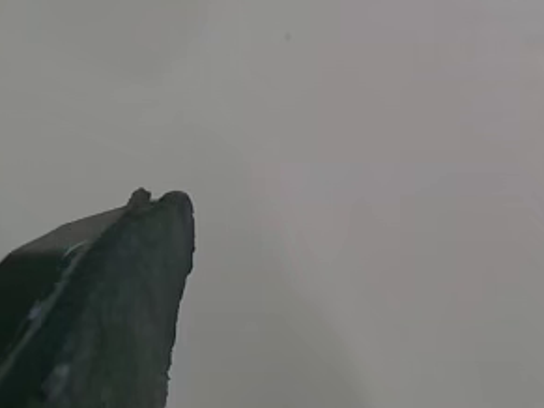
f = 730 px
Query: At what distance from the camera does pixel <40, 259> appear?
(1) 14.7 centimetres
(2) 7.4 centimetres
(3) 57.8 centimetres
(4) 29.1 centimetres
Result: 2
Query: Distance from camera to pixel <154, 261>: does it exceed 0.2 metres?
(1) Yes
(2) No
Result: 2
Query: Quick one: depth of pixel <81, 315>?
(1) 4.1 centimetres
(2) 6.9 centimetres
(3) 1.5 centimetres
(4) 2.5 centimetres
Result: 2
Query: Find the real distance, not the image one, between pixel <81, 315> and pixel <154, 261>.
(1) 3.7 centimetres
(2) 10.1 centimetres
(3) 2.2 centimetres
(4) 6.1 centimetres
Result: 3
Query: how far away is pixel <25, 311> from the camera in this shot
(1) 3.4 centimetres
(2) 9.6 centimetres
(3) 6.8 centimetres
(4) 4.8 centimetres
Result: 3
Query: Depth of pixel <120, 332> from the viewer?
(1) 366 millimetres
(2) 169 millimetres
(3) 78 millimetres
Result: 3
